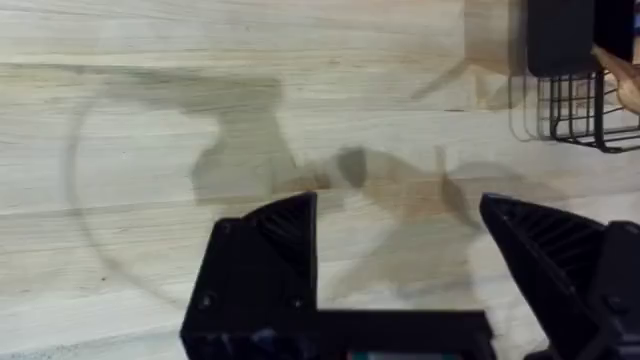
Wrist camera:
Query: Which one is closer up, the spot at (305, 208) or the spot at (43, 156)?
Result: spot at (305, 208)
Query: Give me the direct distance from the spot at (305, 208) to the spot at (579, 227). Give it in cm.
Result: 12.0
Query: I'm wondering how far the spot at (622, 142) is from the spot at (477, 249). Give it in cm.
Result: 31.6
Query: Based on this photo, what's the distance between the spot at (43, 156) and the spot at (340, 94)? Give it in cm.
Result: 31.1
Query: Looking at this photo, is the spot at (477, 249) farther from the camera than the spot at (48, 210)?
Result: yes
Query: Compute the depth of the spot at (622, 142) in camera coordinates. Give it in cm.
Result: 58.6
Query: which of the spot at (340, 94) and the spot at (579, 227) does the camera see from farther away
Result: spot at (340, 94)
